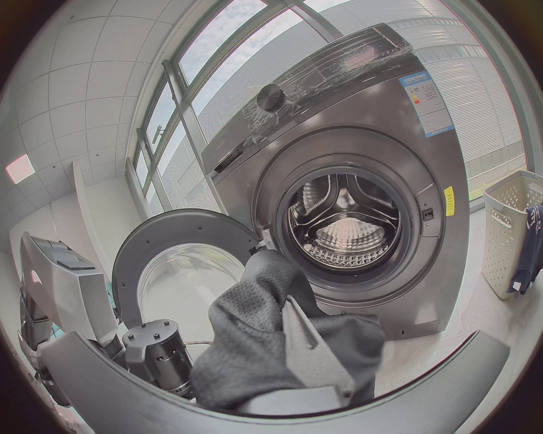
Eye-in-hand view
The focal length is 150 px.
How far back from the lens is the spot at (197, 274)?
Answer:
About 294mm.
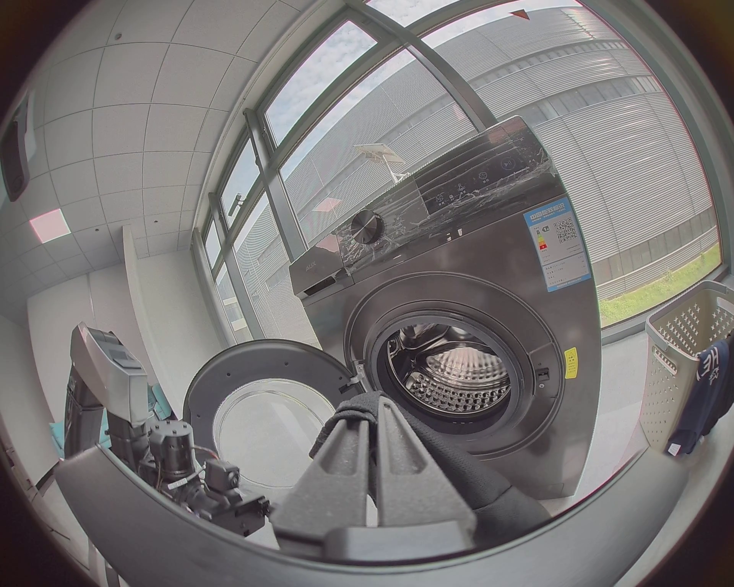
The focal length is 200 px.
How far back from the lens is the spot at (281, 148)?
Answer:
About 1390mm.
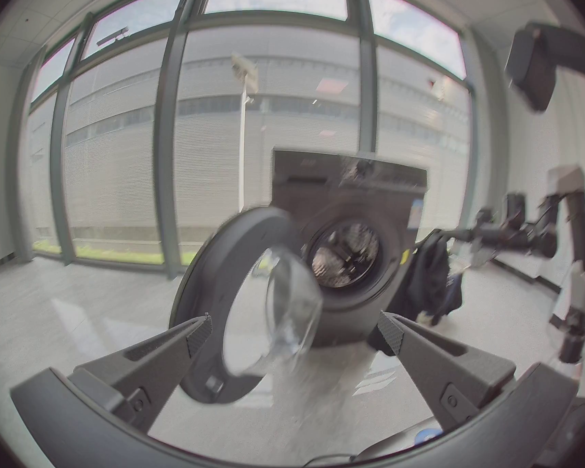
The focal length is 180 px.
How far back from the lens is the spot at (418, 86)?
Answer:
About 1051mm.
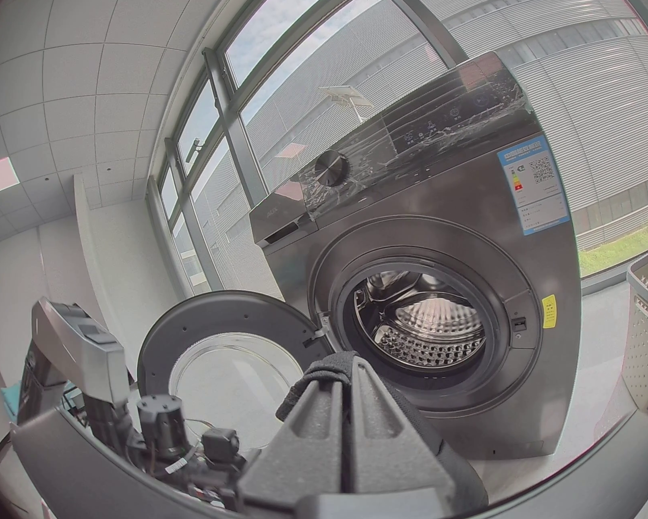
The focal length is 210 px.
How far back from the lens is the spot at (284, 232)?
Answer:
About 445mm.
